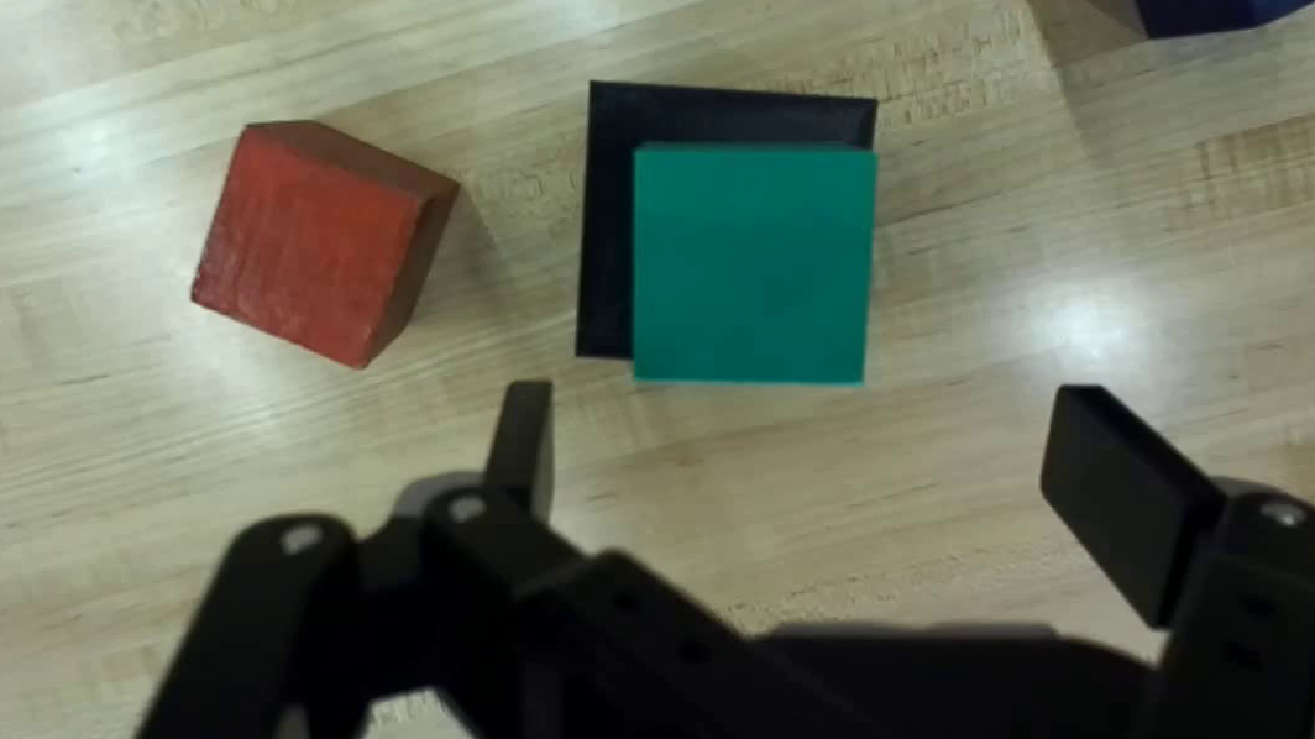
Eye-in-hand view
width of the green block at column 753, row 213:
0.03m
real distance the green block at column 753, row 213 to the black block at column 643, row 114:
0.09m
